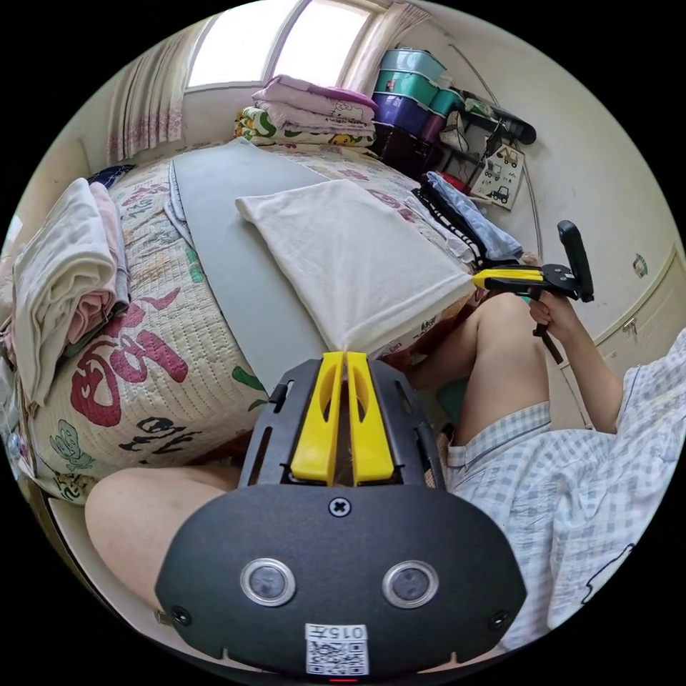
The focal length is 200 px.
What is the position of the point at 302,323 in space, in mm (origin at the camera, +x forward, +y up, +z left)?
(236, 31, 51)

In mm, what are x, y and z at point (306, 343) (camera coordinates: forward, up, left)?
(225, 6, 44)

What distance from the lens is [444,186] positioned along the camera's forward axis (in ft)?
1.696

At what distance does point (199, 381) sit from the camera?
190 millimetres

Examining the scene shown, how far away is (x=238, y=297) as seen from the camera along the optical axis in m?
0.230

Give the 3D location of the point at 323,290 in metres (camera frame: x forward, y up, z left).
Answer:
(0.247, 0.074, 0.027)

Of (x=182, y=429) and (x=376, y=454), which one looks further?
(x=182, y=429)

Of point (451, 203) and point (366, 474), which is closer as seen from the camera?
point (366, 474)

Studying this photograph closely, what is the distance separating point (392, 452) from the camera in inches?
2.63

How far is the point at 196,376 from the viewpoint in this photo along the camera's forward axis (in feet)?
0.616

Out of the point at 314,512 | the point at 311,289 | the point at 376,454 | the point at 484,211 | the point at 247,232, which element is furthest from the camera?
the point at 484,211

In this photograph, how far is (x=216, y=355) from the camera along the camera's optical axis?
0.201m

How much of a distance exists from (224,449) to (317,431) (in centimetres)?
34.7

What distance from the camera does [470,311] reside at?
1.818ft

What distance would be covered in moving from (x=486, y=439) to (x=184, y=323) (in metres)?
0.483

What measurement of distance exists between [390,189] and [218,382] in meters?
0.966

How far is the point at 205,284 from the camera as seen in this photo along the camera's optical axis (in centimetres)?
23.2

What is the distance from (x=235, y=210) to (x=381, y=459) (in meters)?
0.480

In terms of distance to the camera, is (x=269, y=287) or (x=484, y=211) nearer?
(x=269, y=287)

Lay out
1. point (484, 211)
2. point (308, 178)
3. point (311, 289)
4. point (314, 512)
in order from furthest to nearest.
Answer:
point (484, 211)
point (308, 178)
point (311, 289)
point (314, 512)

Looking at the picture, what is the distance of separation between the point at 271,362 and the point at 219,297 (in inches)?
4.61

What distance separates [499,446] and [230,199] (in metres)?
0.735

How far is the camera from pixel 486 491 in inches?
7.45
